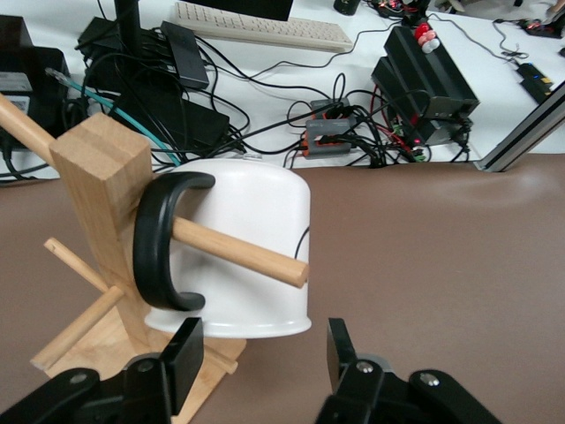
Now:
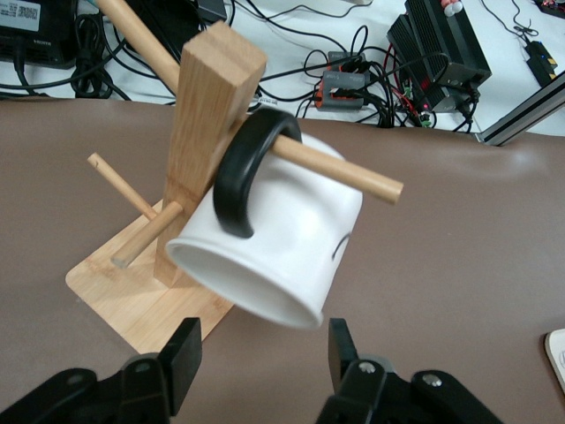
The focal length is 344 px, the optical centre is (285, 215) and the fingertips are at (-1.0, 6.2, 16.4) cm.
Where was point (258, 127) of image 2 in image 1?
[149, 215]
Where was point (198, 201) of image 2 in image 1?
[131, 285]
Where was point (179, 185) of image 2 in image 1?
[111, 271]
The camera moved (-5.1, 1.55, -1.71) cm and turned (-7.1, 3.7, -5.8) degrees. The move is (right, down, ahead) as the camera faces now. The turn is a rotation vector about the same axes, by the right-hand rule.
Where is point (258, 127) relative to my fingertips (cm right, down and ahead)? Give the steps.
In image 1: (149, 215)
Lens distortion: small
With the camera's turn undone = (149, 215) rotated by (7.1, -3.7, 5.8) degrees = (124, 156)
Disparity in x = 124 - 258 = -134 px
Pixels from centre = 124 - 285 = -161 px
Depth = (focal length · move right - pixels from centre · move ahead) / disparity = (344 · (-5.1) - (-161) · (-1.71)) / (-134) = (-1754.4 - 275.31) / (-134) = -2029.71 / (-134) = 15.1 cm
Right of the camera = (x - centre x) · depth / focal length = (258 - 285) · 15.1 / 344 = -1.2 cm
Down from the camera = (y - centre y) · depth / focal length = (127 - 215) · 15.1 / 344 = -3.9 cm
Offset = (right, down, depth) - fingertips = (-1.2, -3.9, 15.1) - (-1.0, 6.2, 16.4) = (-0.2, -10.1, -1.3) cm
Between the fingers? no
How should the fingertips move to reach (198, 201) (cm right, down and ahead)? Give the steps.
In image 1: (131, 285)
Lens distortion: small
With the camera's turn undone = (131, 285) rotated by (7.1, -3.7, 5.8) degrees = (102, 226)
Disparity in x = 102 - 198 = -96 px
Pixels from centre = 102 - 285 = -183 px
Depth = (focal length · move right - pixels from centre · move ahead) / disparity = (344 · (-5.1) - (-183) · (-1.71)) / (-96) = (-1754.4 - 312.93) / (-96) = -2067.33 / (-96) = 21.5 cm
Right of the camera = (x - centre x) · depth / focal length = (198 - 285) · 21.5 / 344 = -5.4 cm
Down from the camera = (y - centre y) · depth / focal length = (201 - 215) · 21.5 / 344 = -0.9 cm
Offset = (right, down, depth) - fingertips = (-5.4, -0.9, 21.5) - (-1.0, 6.2, 16.4) = (-4.4, -7.1, 5.1) cm
Between the fingers? no
